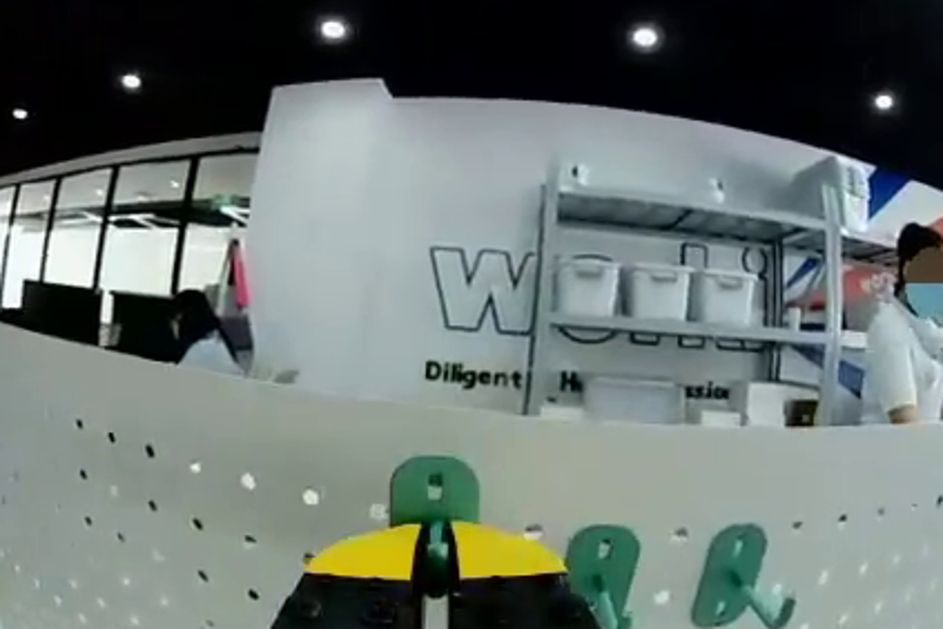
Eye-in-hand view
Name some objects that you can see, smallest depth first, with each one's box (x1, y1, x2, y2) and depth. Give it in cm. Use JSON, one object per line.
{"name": "white storage bin", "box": [691, 270, 758, 328], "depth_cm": 184.5}
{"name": "white storage bin", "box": [624, 263, 693, 321], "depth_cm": 193.3}
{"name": "white storage bin", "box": [555, 259, 620, 317], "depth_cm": 196.8}
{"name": "black monitor", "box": [18, 281, 100, 346], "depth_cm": 207.7}
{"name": "metal shelf", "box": [557, 187, 827, 243], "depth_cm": 217.4}
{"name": "white storage bin", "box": [584, 377, 684, 424], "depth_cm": 218.2}

